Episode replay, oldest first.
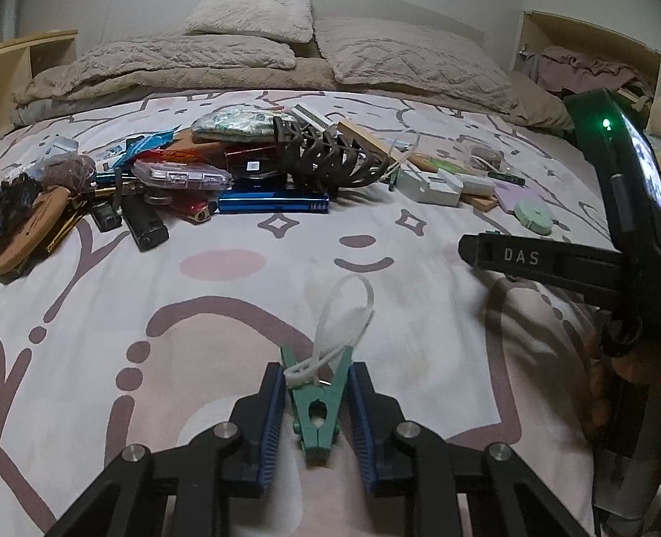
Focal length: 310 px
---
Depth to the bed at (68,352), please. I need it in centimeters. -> 10.7cm
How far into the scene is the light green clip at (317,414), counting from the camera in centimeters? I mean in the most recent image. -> 10.6cm
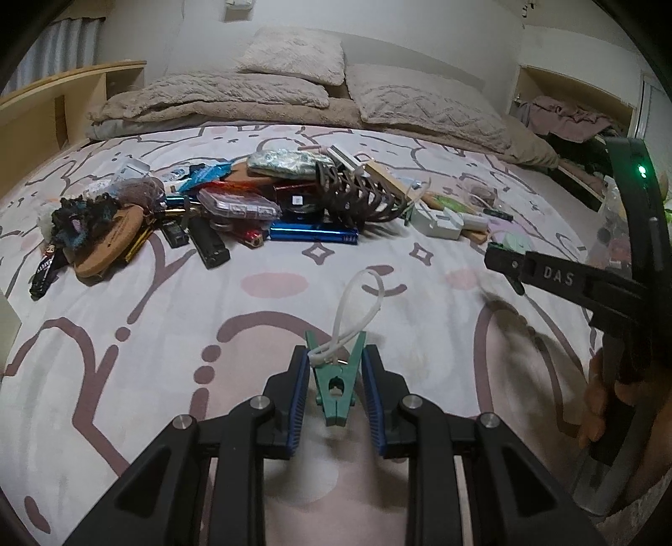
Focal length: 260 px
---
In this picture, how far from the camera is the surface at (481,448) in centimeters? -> 5.5cm
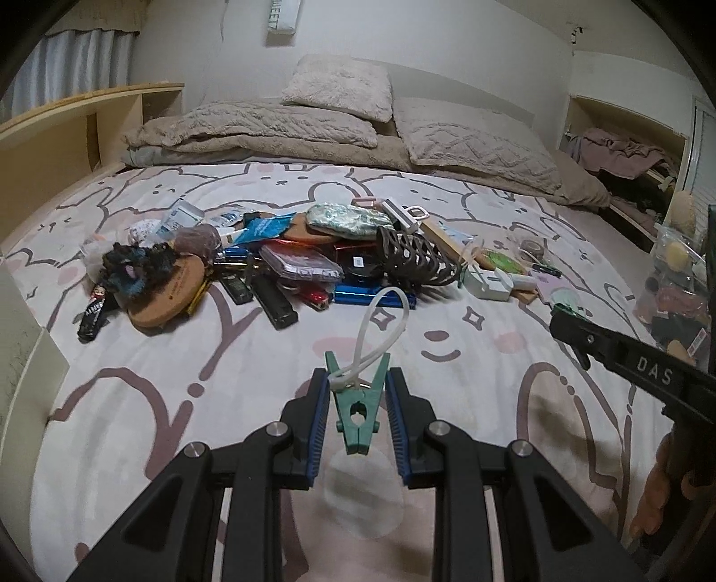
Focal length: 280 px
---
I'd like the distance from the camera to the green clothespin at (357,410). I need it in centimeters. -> 10.9cm
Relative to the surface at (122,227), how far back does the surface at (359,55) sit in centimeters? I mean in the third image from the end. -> 50.3cm
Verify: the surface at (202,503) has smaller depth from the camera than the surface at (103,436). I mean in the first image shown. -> yes
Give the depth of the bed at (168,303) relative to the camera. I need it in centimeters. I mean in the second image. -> 16.2cm
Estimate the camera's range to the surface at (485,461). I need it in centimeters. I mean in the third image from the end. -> 6.2cm
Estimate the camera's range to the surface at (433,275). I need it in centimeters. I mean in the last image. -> 27.1cm
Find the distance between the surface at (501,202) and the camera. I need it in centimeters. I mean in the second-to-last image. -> 42.9cm
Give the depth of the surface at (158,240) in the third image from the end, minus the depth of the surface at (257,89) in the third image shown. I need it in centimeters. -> -66.9cm
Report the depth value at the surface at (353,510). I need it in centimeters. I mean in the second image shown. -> 8.7cm
